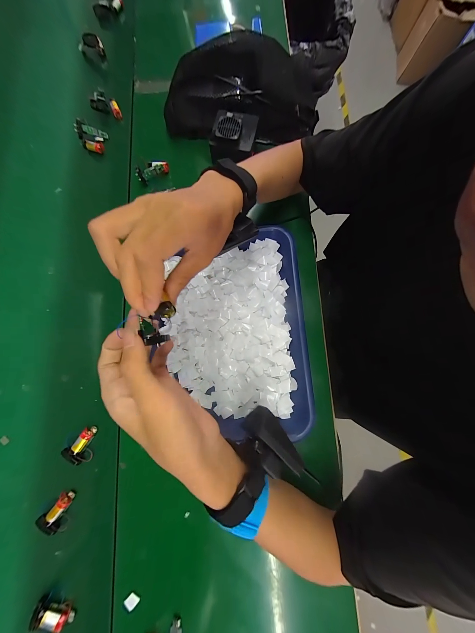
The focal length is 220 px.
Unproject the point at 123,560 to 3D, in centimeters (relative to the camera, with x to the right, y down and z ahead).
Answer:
(-16.6, 35.8, 31.6)

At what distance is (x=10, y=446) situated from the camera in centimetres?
34.8

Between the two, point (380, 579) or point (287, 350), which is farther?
point (287, 350)

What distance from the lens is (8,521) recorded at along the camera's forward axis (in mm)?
327

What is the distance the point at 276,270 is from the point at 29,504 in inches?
21.01

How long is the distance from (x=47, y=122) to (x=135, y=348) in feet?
2.72

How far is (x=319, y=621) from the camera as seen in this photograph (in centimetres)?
32.1

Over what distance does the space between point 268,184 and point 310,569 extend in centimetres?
45.7

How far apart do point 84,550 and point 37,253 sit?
0.59 m

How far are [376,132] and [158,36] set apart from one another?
635 mm

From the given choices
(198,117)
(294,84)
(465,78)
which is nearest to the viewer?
(465,78)

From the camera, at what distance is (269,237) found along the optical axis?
1.217 ft

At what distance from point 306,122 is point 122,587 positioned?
0.82m

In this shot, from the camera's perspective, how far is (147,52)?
0.55 m

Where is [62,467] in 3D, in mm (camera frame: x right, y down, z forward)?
(-278, 239, 343)

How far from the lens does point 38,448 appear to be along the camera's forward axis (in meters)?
0.35

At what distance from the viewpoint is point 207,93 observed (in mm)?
405

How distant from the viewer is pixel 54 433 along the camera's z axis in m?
0.35

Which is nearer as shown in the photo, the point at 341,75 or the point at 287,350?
the point at 287,350

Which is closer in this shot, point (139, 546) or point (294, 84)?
point (139, 546)

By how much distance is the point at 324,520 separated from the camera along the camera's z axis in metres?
0.25

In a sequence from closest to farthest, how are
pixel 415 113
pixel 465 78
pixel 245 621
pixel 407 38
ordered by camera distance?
pixel 465 78
pixel 415 113
pixel 245 621
pixel 407 38

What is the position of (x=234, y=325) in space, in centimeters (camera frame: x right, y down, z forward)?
(-0.4, 1.5, 35.5)
